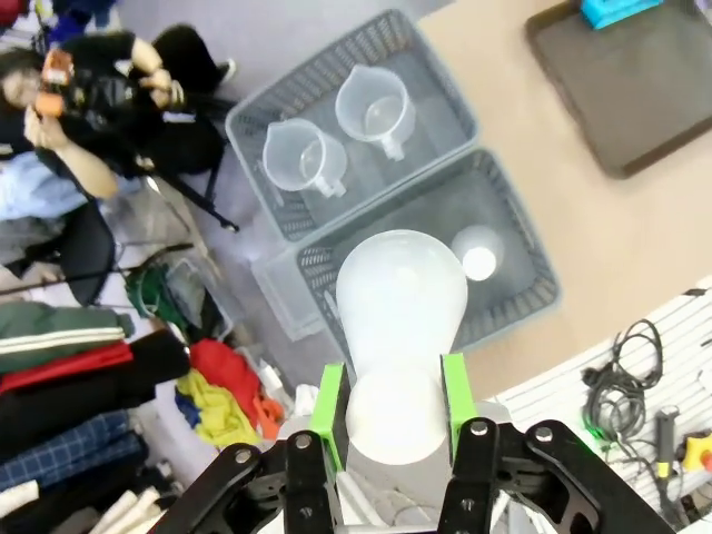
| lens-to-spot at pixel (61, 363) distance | 36.3 in |
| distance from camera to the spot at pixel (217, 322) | 66.3 in |
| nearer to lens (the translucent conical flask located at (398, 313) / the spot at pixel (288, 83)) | The translucent conical flask located at (398, 313) |
